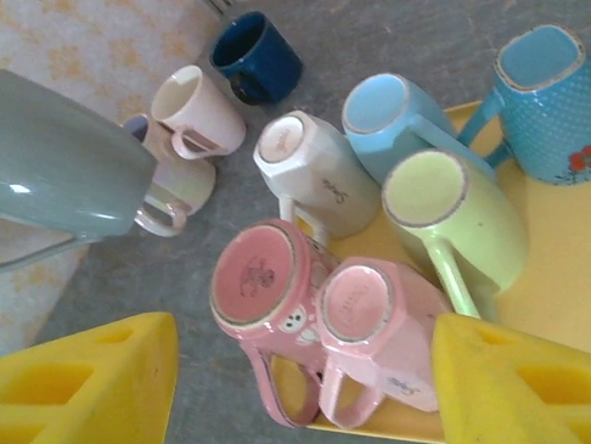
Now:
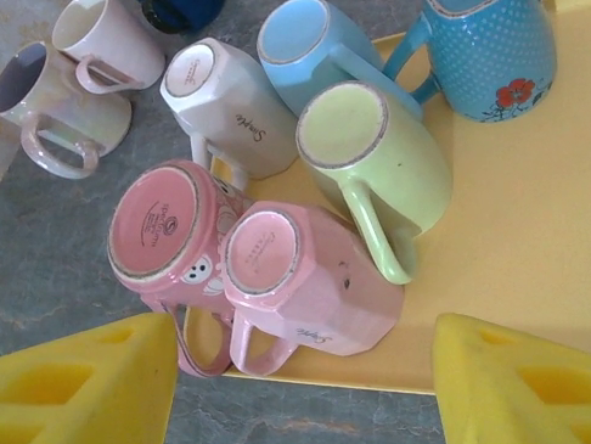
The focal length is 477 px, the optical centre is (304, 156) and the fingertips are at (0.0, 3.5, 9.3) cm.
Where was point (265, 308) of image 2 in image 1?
[360, 355]
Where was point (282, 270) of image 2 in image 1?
[376, 320]
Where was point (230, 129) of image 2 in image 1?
[316, 192]
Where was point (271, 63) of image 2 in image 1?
[356, 133]
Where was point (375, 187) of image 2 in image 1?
[457, 246]
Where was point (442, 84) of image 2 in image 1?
[514, 150]
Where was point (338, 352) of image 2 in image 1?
[423, 407]
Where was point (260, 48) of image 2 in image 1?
[345, 119]
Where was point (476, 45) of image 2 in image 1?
[547, 116]
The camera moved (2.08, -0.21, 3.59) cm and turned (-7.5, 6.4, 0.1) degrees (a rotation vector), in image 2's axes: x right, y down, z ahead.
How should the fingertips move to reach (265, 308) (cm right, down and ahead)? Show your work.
Match in image 1: (360, 355)
Lens distortion: small
With the camera's turn undone = (360, 355) rotated by (7.5, -6.4, -0.1) degrees = (305, 284)
Shift in x = 305 − 265 = 40 px
Pixels from centre = 305 − 304 = 1 px
Depth = (focal length × move right − pixels from centre × move ahead) ÷ shift = (477 × 2.08 − 1 × 3.59) ÷ 40 = (992.16 − 3.59) ÷ 40 = 988.57 ÷ 40 = 24.7 cm
Right of the camera = (x − centre x) × depth ÷ focal length = (265 − 304) × 24.7 ÷ 477 = -2.0 cm
Down from the camera = (y − centre y) × depth ÷ focal length = (308 − 156) × 24.7 ÷ 477 = 7.9 cm
From the fingertips = (right, down, depth) − fingertips = (-2.0, 7.9, 24.7) − (0.0, 3.5, 9.3) = (-2.0, 4.4, 15.4) cm
If I closed now, would that point be between the fingertips? no
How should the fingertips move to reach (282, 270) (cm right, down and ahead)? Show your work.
Match in image 1: (376, 320)
Lens distortion: small
With the camera's turn undone = (376, 320) rotated by (7.5, -6.4, -0.1) degrees = (321, 251)
Shift in x = 321 − 282 = 39 px
Pixels from centre = 321 − 304 = 17 px
Depth = (focal length × move right − pixels from centre × move ahead) ÷ shift = (477 × 2.08 − 17 × 3.59) ÷ 39 = (992.16 − 61.03) ÷ 39 = 931.13 ÷ 39 = 23.9 cm
Right of the camera = (x − centre x) × depth ÷ focal length = (282 − 304) × 23.9 ÷ 477 = -1.1 cm
Down from the camera = (y − centre y) × depth ÷ focal length = (270 − 156) × 23.9 ÷ 477 = 5.7 cm
From the fingertips = (right, down, depth) − fingertips = (-1.1, 5.7, 23.9) − (0.0, 3.5, 9.3) = (-1.1, 2.2, 14.6) cm
If I closed now, would that point be between the fingertips? no
